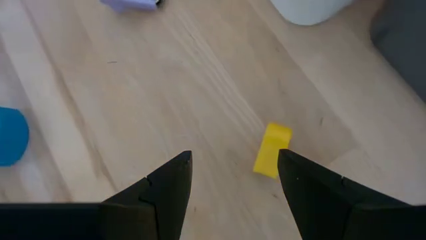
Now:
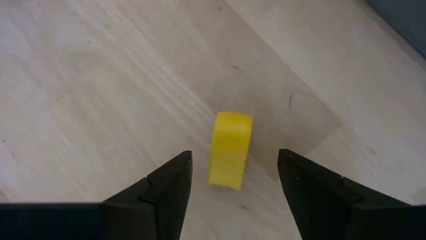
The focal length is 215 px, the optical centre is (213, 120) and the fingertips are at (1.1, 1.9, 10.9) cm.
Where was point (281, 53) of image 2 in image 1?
[319, 87]
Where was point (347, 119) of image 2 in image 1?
[363, 141]
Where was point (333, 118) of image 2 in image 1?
[352, 139]
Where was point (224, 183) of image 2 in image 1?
[265, 173]
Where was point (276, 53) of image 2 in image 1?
[315, 86]
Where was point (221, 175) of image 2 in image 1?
[264, 166]
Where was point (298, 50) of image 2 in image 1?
[332, 87]
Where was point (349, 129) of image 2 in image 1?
[363, 149]
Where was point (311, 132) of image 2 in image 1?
[334, 147]
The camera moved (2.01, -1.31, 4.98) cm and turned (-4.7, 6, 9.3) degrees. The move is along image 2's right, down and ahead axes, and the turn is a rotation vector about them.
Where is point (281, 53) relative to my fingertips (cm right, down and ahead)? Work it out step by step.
In image 1: (319, 87)
Lens distortion: small
With the camera's turn undone = (319, 87) rotated by (4.7, -6, -9.3) degrees = (286, 56)
Disparity in x = 286 - 281 = 5 px, too small to triangulate
Depth ≈ 12.0 cm
Right of the camera = (x - centre x) × depth / focal length = (281 - 213) × 12.0 / 215 = 3.8 cm
Down from the camera = (y - centre y) × depth / focal length = (53 - 120) × 12.0 / 215 = -3.7 cm
Offset = (right, down, depth) - fingertips = (3.8, -3.7, 12.0) - (1.1, 1.9, 10.9) = (2.7, -5.6, 1.1) cm
If I closed now, would that point be between the fingertips? no
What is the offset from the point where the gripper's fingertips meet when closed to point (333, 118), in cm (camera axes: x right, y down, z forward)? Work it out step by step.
In image 1: (352, 139)
Lens distortion: small
With the camera's turn undone = (352, 139) rotated by (4.7, -6, -9.3) degrees = (322, 101)
Disparity in y = 101 - 118 = -17 px
Pixels from centre = 101 - 120 = -19 px
Depth = (focal length × move down - pixels from centre × move ahead) / disparity = (215 × (-1.31) - (-19) × 4.98) / (-17) = (-281.65 - (-94.62)) / (-17) = -187.03 / (-17) = 11.0 cm
Right of the camera = (x - centre x) × depth / focal length = (333 - 213) × 11.0 / 215 = 6.1 cm
Down from the camera = (y - centre y) × depth / focal length = (118 - 120) × 11.0 / 215 = -0.1 cm
Offset = (right, down, depth) - fingertips = (6.1, -0.1, 11.0) - (1.1, 1.9, 10.9) = (5.0, -2.0, 0.1) cm
If I closed now, would that point be between the fingertips? no
